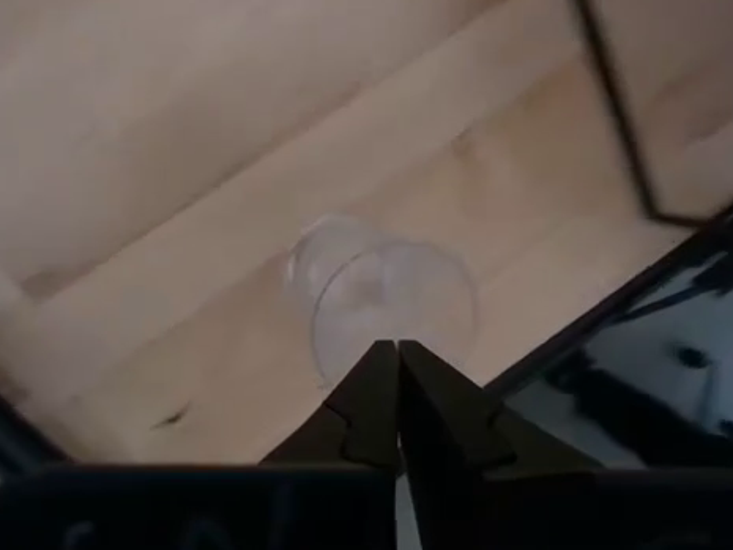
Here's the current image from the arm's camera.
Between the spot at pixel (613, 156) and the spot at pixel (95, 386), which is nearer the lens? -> The spot at pixel (95, 386).
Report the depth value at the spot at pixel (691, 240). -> About 37 cm.
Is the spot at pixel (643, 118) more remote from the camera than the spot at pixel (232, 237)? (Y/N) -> Y.
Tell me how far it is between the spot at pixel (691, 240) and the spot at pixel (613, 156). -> About 10 cm.
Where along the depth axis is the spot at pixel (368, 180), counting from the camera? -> About 28 cm.
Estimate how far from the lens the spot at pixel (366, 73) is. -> About 26 cm.
